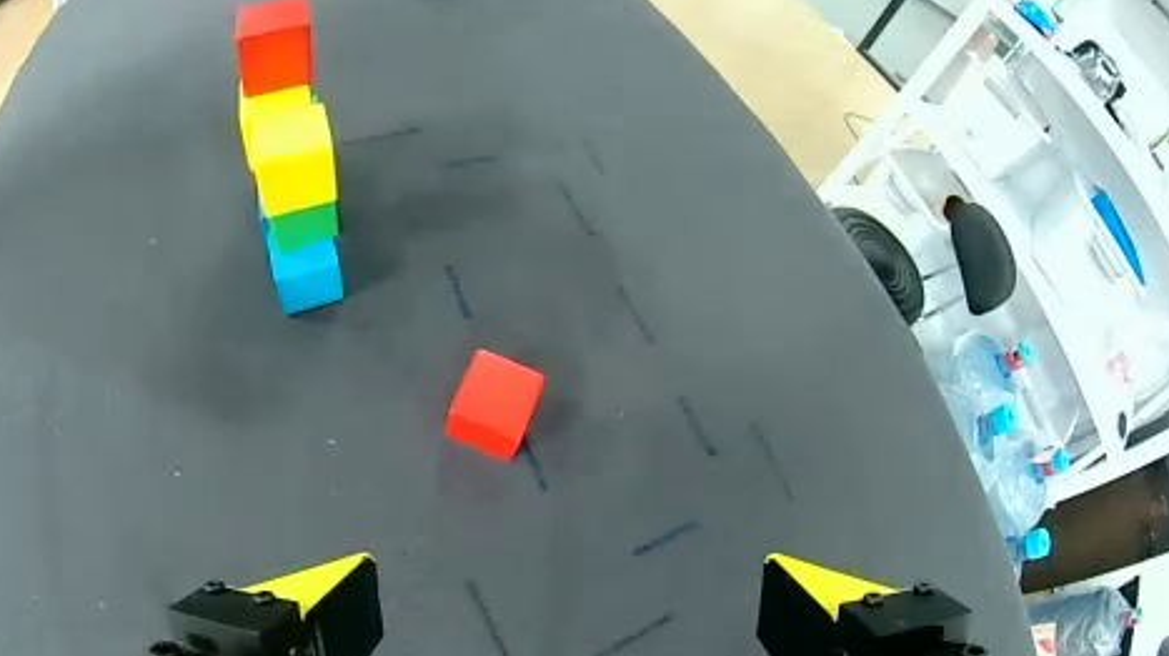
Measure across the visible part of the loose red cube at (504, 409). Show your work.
Real span ≈ 3.2 cm
Endpoints: (456, 389), (532, 421)
Span in the image = √((532 − 456)² + (421 − 389)²) = 82 px
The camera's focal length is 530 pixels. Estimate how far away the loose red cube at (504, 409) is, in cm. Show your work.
Depth = focal length × real span / span in the image = 530 × 3.2 / 82 = 20.7 cm
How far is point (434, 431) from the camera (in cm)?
22.0
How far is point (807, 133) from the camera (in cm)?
175.9
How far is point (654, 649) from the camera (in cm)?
20.7
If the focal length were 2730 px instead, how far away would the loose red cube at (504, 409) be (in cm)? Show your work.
Depth = focal length × real span / span in the image = 2730 × 3.2 / 82 = 106.5 cm
